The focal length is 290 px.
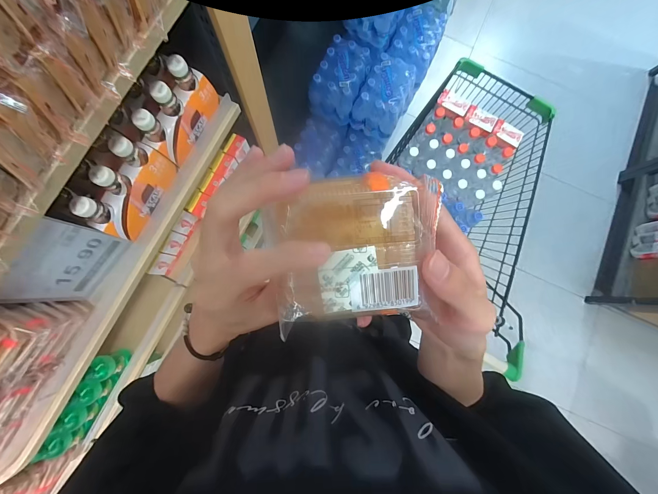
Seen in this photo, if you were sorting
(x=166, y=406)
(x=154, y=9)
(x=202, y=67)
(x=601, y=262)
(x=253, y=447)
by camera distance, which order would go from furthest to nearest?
(x=601, y=262) → (x=202, y=67) → (x=154, y=9) → (x=166, y=406) → (x=253, y=447)

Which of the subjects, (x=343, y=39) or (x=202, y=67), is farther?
(x=343, y=39)

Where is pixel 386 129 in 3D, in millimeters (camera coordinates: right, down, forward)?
(243, -493, 1207)

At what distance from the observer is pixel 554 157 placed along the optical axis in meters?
1.653

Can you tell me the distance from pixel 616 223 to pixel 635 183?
0.701 ft

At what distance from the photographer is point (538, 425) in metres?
0.270

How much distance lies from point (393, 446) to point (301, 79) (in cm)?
179.5

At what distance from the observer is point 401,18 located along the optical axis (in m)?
1.146

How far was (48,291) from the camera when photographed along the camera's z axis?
49.3 cm

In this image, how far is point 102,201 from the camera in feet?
1.656

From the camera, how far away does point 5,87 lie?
276mm

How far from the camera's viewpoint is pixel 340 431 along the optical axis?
0.235 meters

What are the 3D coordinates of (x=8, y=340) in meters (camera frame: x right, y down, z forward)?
(-0.433, 0.127, 0.387)

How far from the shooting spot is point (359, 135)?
4.244ft

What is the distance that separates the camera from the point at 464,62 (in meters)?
0.900

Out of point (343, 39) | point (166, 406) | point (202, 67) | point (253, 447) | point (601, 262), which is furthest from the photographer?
point (601, 262)

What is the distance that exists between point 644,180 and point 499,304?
1.393 m

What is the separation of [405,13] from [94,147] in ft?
3.980

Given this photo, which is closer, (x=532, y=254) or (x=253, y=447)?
(x=253, y=447)

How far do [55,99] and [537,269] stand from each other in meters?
2.029

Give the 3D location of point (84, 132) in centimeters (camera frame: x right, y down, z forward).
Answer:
(-31.3, -14.7, 36.8)

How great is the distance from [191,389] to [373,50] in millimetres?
1315

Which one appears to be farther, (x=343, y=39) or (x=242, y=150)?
(x=343, y=39)
